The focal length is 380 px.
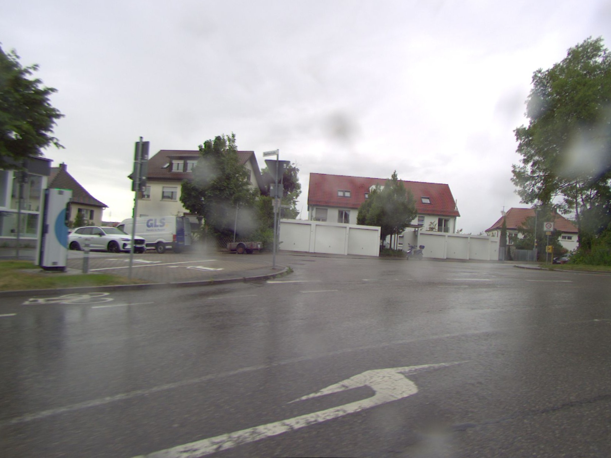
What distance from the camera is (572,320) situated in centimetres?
607

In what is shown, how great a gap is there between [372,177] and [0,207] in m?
46.0

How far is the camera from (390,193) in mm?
33846

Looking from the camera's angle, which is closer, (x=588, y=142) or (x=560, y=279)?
(x=560, y=279)

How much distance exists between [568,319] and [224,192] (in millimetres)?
22291

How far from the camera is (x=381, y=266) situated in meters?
14.9

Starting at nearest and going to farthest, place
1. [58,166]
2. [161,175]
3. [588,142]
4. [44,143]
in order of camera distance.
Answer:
[44,143]
[588,142]
[161,175]
[58,166]

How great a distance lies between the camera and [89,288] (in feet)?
24.6

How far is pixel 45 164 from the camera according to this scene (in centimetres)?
1504

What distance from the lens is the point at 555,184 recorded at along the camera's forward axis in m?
27.4

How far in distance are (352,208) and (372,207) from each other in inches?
553

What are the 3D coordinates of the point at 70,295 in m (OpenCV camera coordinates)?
(-4.23, 1.15, 6.90)

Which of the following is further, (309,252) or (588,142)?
(309,252)

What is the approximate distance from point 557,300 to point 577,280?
5.06 metres

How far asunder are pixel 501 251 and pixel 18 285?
173ft

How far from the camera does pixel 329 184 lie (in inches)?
2071

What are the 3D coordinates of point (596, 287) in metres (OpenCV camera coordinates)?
(7.95, 1.53, 10.01)

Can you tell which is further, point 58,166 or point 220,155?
point 58,166

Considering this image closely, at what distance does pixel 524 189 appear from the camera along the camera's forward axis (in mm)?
27106

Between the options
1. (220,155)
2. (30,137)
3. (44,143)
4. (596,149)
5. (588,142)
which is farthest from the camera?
(220,155)

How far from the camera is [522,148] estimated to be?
26.8 meters

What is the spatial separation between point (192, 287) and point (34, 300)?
2.69m

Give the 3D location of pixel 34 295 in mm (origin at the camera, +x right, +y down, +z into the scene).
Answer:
(-4743, 1134, 6756)
